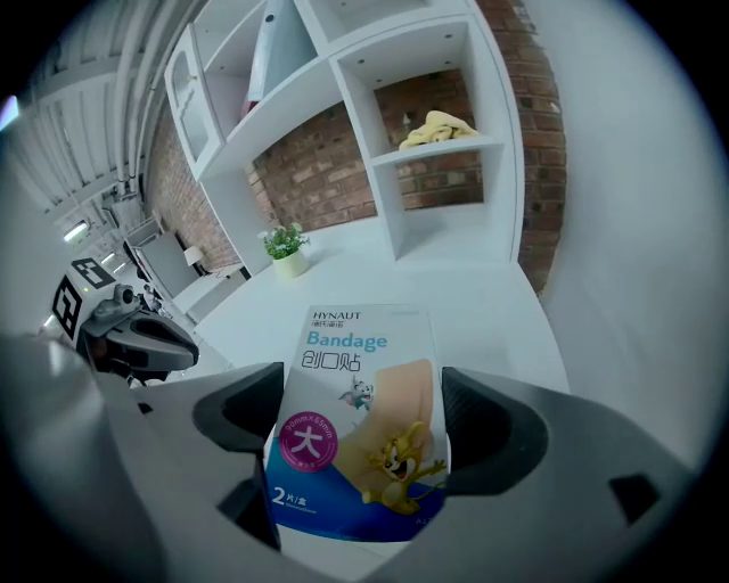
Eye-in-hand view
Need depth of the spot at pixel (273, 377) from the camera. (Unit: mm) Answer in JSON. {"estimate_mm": 73}
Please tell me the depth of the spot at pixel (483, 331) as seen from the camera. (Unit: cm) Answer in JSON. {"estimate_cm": 21.8}
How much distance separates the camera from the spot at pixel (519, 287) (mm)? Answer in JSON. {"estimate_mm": 251}
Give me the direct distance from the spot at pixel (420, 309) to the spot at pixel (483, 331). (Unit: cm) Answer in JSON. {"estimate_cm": 19.5}
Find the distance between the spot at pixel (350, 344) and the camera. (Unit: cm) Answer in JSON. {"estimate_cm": 9.3}
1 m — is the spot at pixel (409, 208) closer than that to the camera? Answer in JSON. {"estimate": true}
